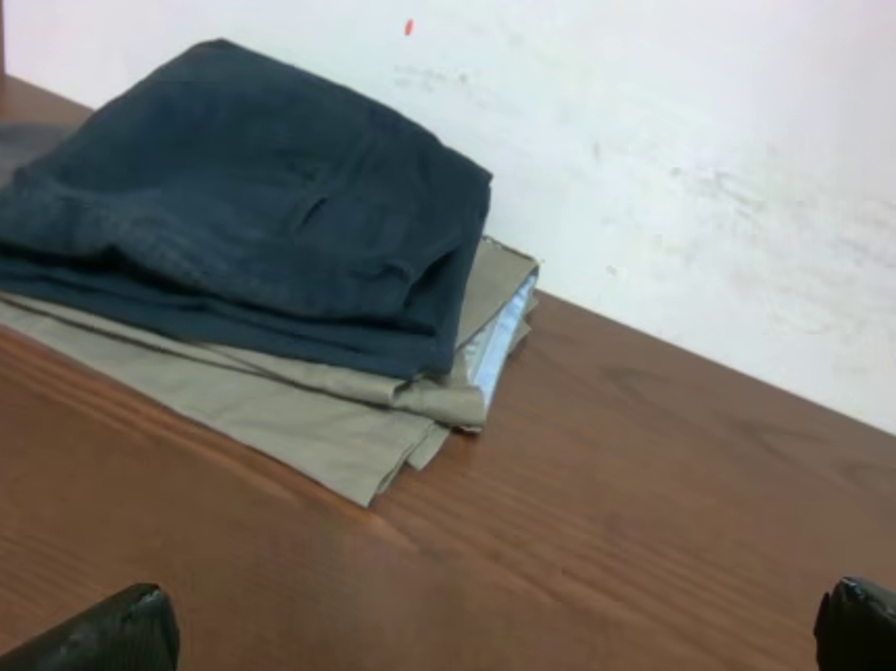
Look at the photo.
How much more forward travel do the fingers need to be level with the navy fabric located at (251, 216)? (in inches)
Around 13.4 inches to go.

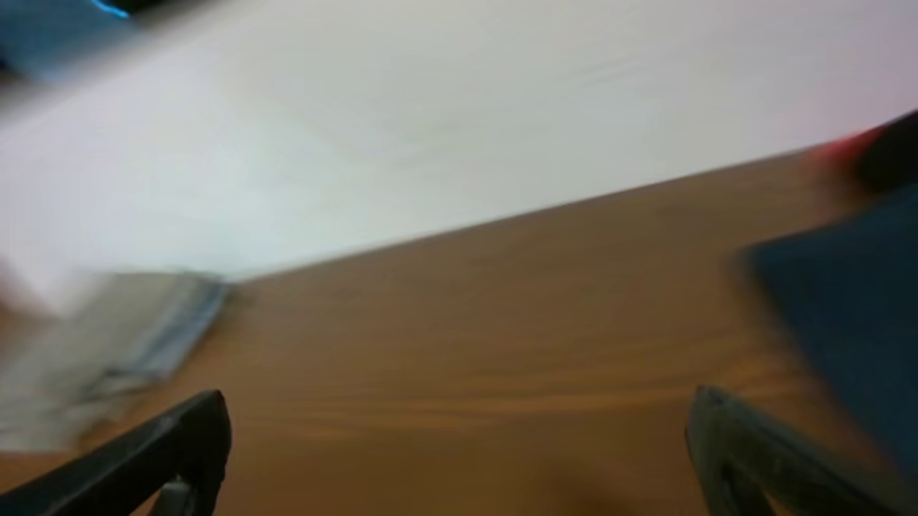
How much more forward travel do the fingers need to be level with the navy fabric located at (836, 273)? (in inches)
Around 9.2 inches to go.

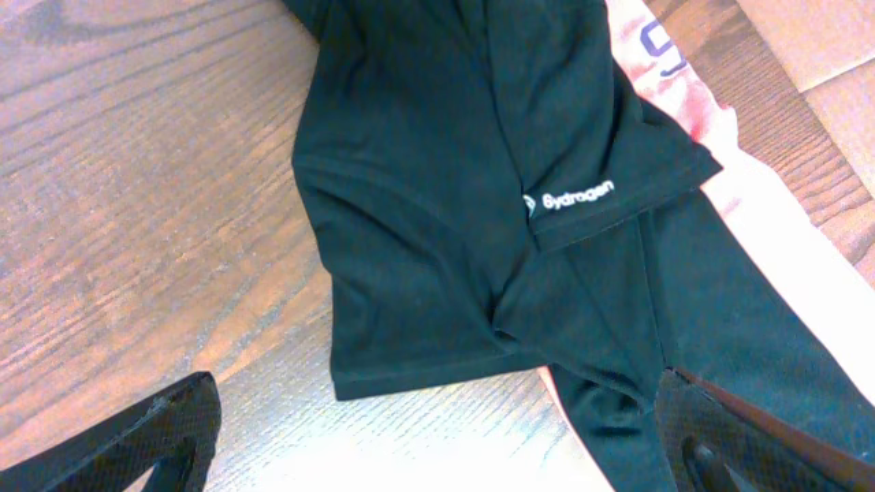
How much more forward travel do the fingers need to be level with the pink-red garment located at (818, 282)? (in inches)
Around 8.7 inches to go.

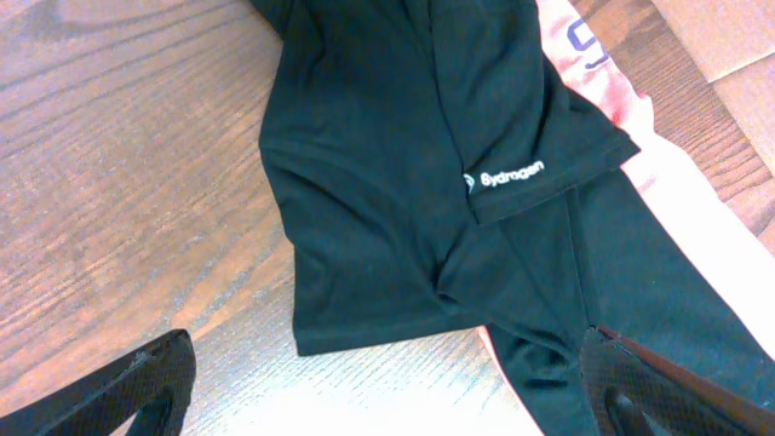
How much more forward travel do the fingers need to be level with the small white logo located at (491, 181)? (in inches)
Around 8.4 inches to go.

